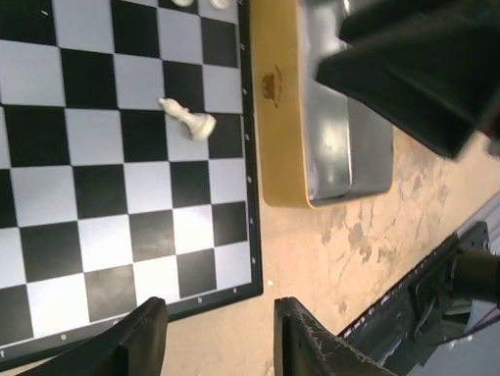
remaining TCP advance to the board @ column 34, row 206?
That'd be 0.086 meters.

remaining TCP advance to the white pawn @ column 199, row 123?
That'd be 0.171 meters.

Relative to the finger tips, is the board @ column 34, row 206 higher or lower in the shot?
In the shot, the board @ column 34, row 206 appears higher than the finger tips.

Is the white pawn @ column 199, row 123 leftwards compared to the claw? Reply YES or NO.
YES

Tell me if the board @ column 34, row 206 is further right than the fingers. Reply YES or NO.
NO

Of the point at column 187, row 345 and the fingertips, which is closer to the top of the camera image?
The fingertips are nearer the top of the camera image than the point at column 187, row 345.

